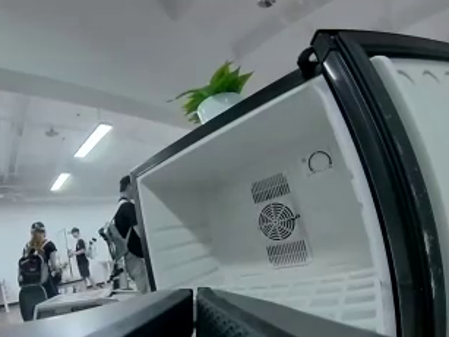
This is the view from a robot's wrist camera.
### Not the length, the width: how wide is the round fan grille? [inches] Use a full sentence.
The round fan grille is approximately 3.2 inches in width.

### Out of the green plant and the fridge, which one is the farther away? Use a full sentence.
Depth comparison of the green plant and the fridge: the farther is the green plant.

